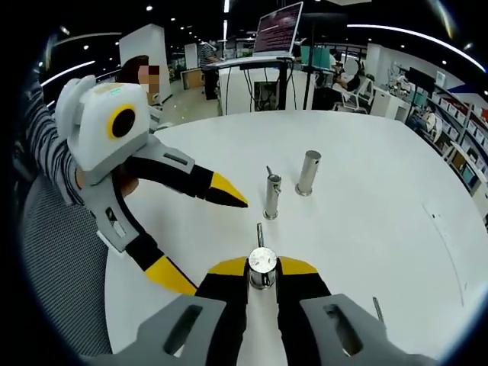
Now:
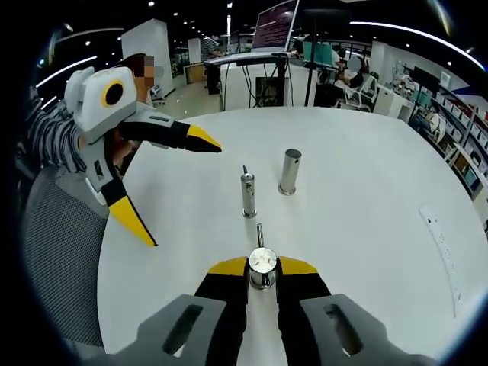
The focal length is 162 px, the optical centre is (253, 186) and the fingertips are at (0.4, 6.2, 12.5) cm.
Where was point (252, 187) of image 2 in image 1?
[279, 187]
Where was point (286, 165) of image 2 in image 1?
[306, 166]
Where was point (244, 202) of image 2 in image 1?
[267, 203]
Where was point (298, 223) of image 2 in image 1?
[318, 223]
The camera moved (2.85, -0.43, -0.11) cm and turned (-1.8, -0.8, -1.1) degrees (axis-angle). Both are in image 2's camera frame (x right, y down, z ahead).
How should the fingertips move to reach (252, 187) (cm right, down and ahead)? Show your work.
In image 1: (279, 187)
Lens distortion: small
Corrected for the turn = (279, 187) rotated by (1.8, 0.8, 1.1) degrees = (281, 182)
Disparity in x = 281 - 252 = 29 px
Pixels from centre = 281 - 253 = 28 px
Depth = (focal length * move right - pixels from centre * move ahead) / disparity = (162 * 2.85 - 28 * (-0.11)) / 29 = (461.7 - (-3.08)) / 29 = 464.78 / 29 = 16.0 cm
Right of the camera = (x - centre x) * depth / focal length = (252 - 253) * 16.0 / 162 = -0.1 cm
Down from the camera = (y - centre y) * depth / focal length = (187 - 186) * 16.0 / 162 = 0.1 cm
Offset = (right, down, depth) - fingertips = (-0.1, 0.1, 16.0) - (0.4, 6.2, 12.5) = (-0.5, -6.1, 3.5) cm
Would the fingertips close on that exact spot? no
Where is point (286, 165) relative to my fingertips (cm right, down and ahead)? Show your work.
In image 1: (306, 166)
Lens distortion: too large to triangulate
Depth by eye: about 19.3 cm
Right of the camera = (x - centre x) * depth / focal length = (286 - 253) * 19.3 / 162 = 3.9 cm
Down from the camera = (y - centre y) * depth / focal length = (165 - 186) * 19.3 / 162 = -2.5 cm
Offset = (right, down, depth) - fingertips = (3.9, -2.5, 19.3) - (0.4, 6.2, 12.5) = (3.5, -8.7, 6.8) cm
Would the fingertips close on that exact spot? no
